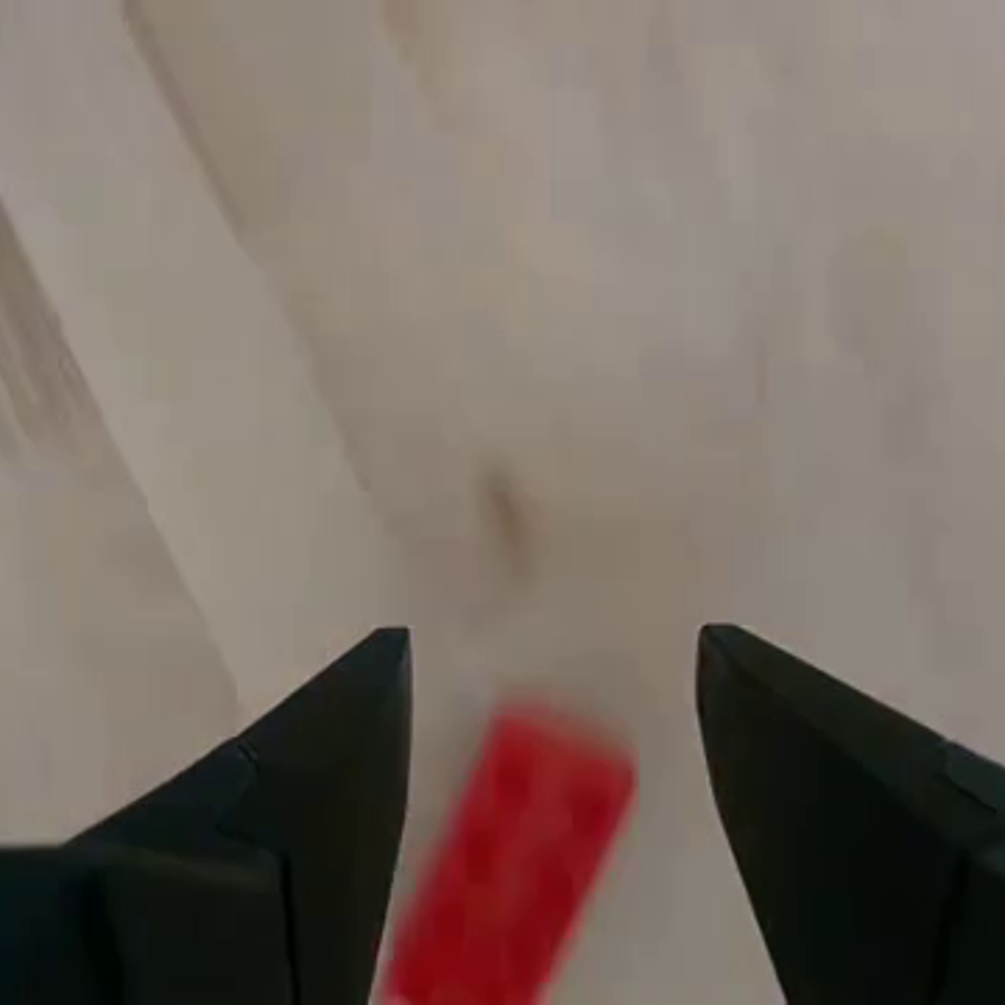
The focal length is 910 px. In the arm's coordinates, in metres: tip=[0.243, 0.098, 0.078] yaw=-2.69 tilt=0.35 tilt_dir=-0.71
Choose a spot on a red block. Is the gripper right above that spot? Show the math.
Red block: at (512, 852)
Spot straight below the gripper: (572, 585)
Gap right in the image ≈ -0.012 m
Gap up in the image ≈ -0.054 m
Image right, in the arm's axes = (cos(yaw), sin(yaw)) = (cos(-2.69), sin(-2.69)) = (-0.900, -0.436)
Image up, in the arm's axes = (-sin(yaw), cos(yaw)) = (0.436, -0.900)
Move = gap right × image right + gap up × image up = -0.012 × (-0.900, -0.436) + (-0.054) × (0.436, -0.900) = (-0.013, 0.054) m
Goal = tip + move = (0.243, 0.098) + (-0.013, 0.054) = (0.230, 0.152) m
Distance to move = √((-0.013)² + 0.054²) = 0.056 m
Lined up (within 0.02 m)? 0.056 ≥ 0.02, so no
